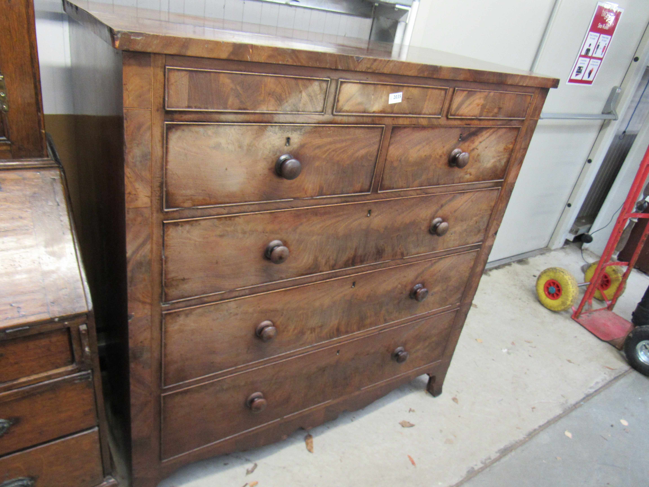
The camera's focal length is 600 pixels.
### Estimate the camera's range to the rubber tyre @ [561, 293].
3.09 meters

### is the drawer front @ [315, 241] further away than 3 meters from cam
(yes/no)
no

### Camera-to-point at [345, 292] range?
1.96 meters

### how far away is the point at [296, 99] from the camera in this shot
1.63 meters

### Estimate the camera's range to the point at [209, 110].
1.55 meters

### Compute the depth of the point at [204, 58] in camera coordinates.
1.51 meters

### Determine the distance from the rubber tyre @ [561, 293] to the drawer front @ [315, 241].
1.79 meters

